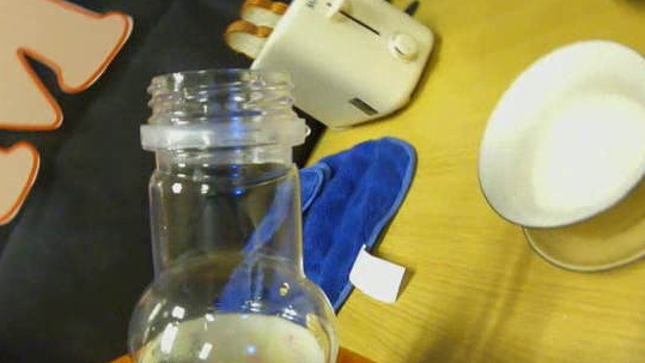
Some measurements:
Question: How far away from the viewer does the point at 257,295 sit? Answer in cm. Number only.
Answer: 9.2

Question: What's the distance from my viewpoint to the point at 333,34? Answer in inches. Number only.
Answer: 12.9

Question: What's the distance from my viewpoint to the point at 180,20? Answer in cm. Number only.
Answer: 47.0

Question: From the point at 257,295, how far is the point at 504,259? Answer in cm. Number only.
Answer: 14.1

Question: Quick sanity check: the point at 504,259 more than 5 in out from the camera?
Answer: yes

